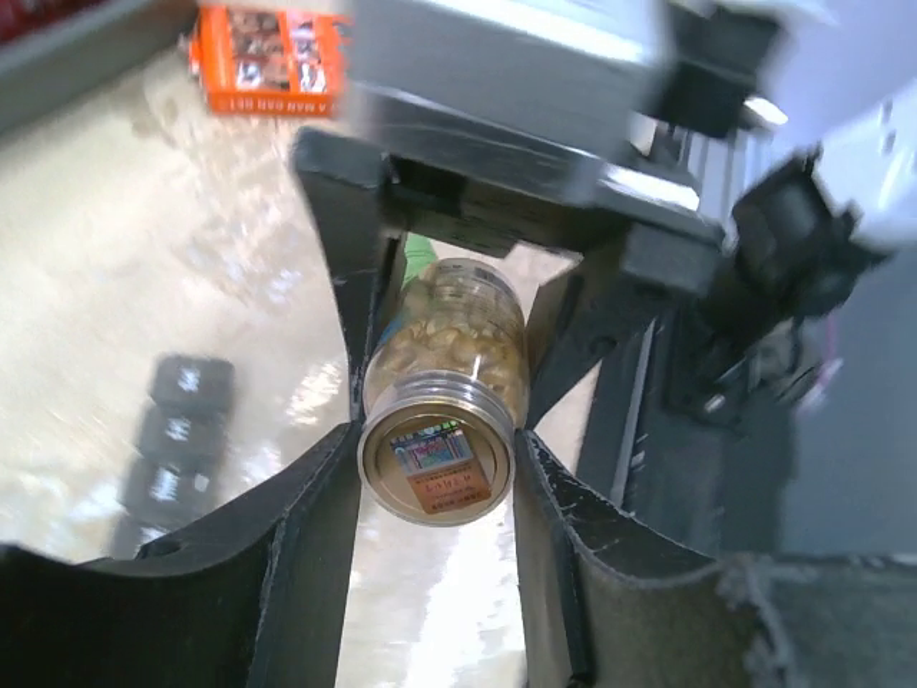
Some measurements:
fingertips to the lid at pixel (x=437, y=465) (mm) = 11
